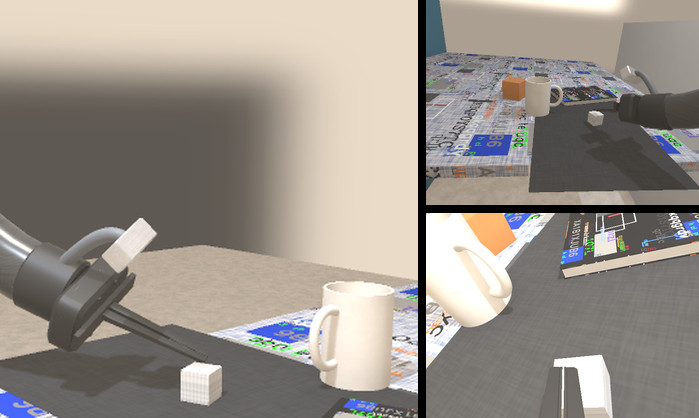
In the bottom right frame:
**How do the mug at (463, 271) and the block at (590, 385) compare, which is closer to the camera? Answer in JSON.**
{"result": "block"}

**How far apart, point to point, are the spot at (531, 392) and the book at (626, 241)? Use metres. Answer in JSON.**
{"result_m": 0.170}

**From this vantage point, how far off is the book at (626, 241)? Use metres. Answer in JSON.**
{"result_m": 0.215}

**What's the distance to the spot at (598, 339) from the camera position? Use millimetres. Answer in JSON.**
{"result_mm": 166}

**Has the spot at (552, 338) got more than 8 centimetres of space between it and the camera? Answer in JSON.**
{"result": true}

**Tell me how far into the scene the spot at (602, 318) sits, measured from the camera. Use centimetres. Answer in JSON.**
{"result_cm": 17.9}

